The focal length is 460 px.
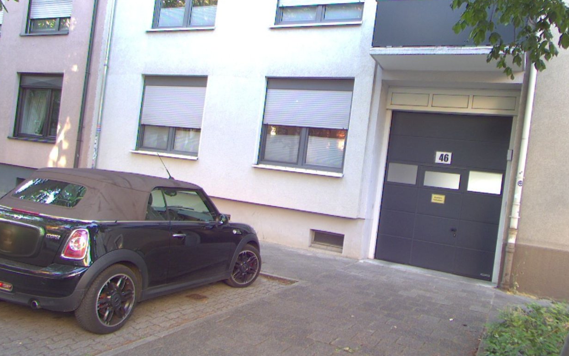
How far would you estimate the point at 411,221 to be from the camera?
9.15 m

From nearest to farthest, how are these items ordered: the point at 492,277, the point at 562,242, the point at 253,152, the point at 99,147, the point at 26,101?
the point at 562,242 < the point at 492,277 < the point at 253,152 < the point at 99,147 < the point at 26,101

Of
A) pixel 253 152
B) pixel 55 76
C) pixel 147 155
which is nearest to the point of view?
pixel 253 152

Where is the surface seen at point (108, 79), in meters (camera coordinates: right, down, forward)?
(-4.63, -2.49, 12.57)

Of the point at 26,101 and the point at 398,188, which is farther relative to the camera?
the point at 26,101

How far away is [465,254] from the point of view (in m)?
8.58

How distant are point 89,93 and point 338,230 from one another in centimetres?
800

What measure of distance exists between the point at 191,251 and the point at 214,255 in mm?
466

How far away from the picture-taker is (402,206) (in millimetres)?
9263

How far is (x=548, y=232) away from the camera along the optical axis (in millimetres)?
7387

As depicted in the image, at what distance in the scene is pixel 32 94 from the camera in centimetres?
1508

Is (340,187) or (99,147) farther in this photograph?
(99,147)

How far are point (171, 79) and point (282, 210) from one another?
4.40 m

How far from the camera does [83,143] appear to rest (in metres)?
12.9

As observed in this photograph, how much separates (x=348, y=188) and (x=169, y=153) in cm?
488

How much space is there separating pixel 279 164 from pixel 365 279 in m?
3.52

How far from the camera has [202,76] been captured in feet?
36.4

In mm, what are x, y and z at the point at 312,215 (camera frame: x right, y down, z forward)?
(605, 763, 9621)

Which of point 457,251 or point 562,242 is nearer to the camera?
point 562,242

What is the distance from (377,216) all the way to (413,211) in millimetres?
744

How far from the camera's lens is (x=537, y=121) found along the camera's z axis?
7630 millimetres

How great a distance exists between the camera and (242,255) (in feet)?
21.2

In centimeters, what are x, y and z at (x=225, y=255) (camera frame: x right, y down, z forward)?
(-74, 95, 587)
